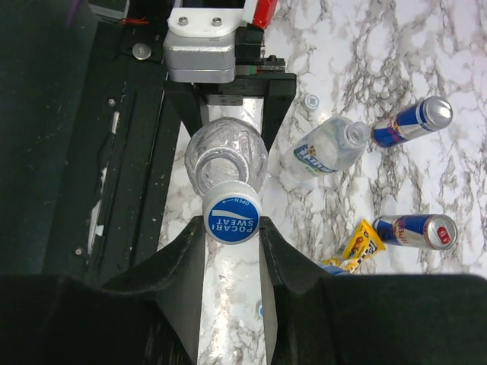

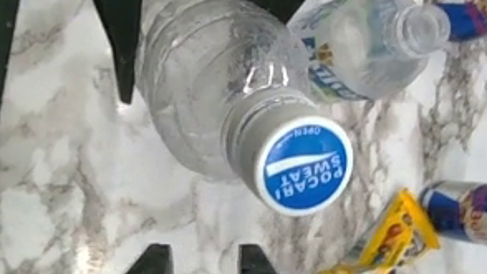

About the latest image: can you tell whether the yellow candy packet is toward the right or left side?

right

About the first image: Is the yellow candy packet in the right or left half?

right

